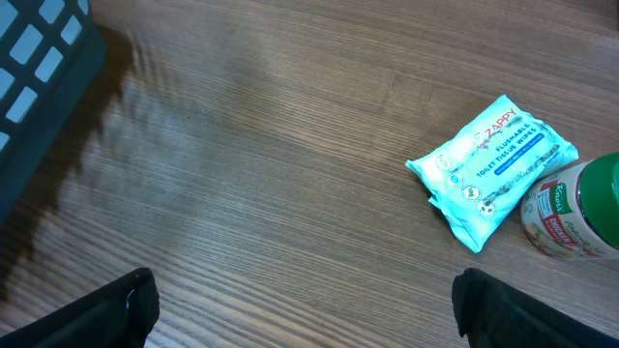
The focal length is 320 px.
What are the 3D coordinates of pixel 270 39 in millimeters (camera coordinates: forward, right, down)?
(314, -40, -137)

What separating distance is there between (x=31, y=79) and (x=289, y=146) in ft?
0.650

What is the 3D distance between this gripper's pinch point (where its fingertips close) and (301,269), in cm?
15.7

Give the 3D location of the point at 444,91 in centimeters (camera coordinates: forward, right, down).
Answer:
(29.8, 12.8, -8.0)

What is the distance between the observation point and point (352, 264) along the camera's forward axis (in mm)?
248

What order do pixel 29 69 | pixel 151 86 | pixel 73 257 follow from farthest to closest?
pixel 151 86 > pixel 73 257 > pixel 29 69

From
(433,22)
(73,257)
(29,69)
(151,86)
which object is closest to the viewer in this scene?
(29,69)

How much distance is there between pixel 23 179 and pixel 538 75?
475 mm

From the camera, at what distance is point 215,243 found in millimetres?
252

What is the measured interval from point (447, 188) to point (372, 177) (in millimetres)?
60

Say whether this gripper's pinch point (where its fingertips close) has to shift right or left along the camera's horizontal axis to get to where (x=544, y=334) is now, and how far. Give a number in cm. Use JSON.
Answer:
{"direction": "right", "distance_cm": 4.9}

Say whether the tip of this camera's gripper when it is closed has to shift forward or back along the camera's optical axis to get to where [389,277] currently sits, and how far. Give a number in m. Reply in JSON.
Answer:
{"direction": "forward", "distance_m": 0.150}

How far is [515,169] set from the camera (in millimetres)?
241

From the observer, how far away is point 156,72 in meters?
0.300

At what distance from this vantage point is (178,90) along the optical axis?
0.967ft

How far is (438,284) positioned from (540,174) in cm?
11.6

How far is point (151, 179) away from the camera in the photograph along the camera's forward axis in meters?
0.268

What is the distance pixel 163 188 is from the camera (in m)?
0.266

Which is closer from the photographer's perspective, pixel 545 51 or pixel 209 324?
pixel 209 324

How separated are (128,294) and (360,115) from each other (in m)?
0.244

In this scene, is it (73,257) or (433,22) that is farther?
(433,22)

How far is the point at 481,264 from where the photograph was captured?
249 millimetres

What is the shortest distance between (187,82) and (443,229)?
0.266 meters

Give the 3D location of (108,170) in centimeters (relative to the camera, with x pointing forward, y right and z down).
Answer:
(27.0, -17.4, -0.4)

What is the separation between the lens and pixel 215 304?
23.8 cm

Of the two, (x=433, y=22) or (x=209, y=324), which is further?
(x=433, y=22)

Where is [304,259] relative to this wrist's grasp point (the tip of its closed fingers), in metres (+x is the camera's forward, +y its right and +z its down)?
(0.154, -0.003, 0.033)
